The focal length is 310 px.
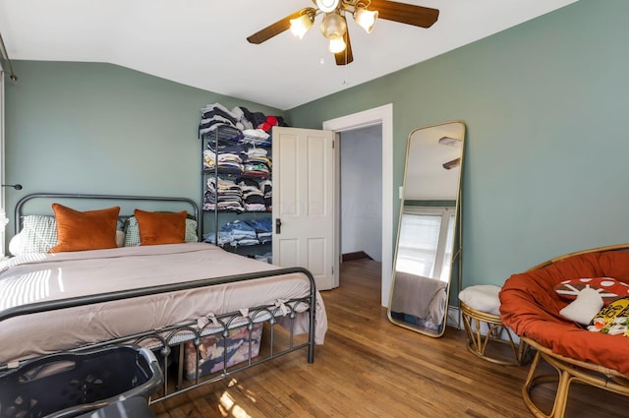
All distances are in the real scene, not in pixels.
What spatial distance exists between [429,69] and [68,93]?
3519 millimetres

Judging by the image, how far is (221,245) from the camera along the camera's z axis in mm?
3713

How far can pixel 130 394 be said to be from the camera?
101cm

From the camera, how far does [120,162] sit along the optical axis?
10.9ft

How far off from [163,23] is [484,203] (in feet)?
9.87

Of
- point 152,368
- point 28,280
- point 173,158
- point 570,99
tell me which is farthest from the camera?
point 173,158

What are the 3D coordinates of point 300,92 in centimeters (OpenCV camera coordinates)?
(-18, -148, 400)

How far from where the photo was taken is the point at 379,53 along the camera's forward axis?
9.65ft

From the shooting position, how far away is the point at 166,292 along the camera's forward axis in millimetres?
1538

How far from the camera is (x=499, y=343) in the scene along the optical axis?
2.52m

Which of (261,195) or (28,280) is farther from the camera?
(261,195)

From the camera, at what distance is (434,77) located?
118 inches

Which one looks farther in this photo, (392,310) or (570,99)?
(392,310)

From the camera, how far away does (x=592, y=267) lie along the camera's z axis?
2.00 m

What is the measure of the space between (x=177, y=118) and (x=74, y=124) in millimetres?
995

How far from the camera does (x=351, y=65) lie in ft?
10.4

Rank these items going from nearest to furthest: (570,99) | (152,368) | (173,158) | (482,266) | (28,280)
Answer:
1. (152,368)
2. (28,280)
3. (570,99)
4. (482,266)
5. (173,158)

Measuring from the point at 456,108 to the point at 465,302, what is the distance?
1707 mm

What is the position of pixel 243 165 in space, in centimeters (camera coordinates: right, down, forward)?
(-87, -53, 383)

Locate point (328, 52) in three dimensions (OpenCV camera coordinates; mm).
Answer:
(133, -1460, 2930)

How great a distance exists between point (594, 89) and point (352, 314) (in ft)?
8.67

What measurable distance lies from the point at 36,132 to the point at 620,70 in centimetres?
466
